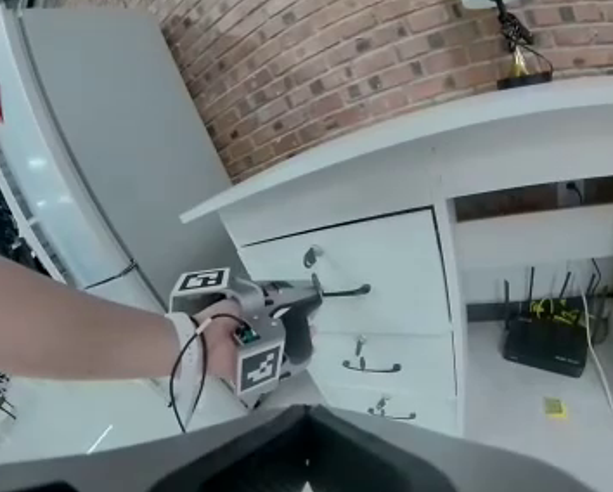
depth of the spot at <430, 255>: 0.30 metres
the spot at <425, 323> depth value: 0.35 metres
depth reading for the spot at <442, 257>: 0.30 metres
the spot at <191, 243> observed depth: 0.78 metres
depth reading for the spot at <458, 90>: 0.60 metres
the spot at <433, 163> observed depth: 0.25 metres
